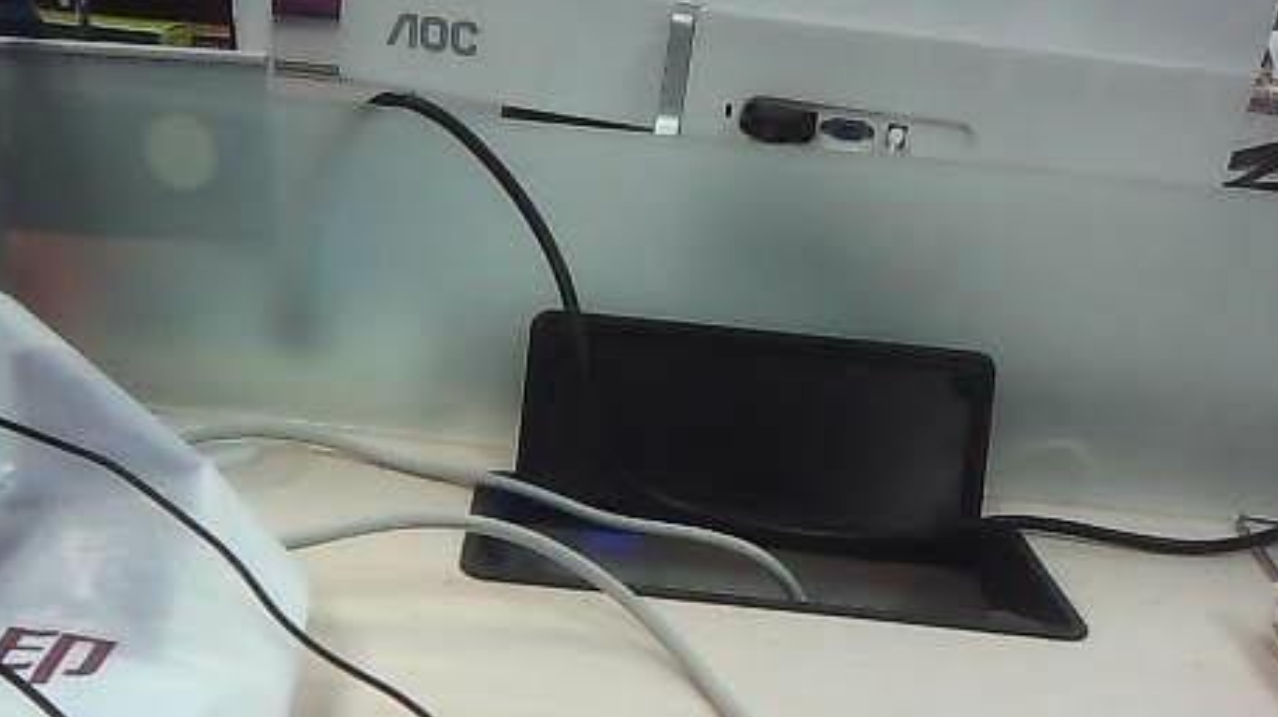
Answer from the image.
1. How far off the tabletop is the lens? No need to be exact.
25 centimetres
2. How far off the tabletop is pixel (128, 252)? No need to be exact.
8 centimetres
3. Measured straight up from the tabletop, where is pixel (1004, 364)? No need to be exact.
7 centimetres
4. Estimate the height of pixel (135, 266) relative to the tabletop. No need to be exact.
7 centimetres
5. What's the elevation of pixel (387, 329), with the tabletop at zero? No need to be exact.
5 centimetres
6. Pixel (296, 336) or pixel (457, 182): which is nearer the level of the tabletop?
pixel (296, 336)
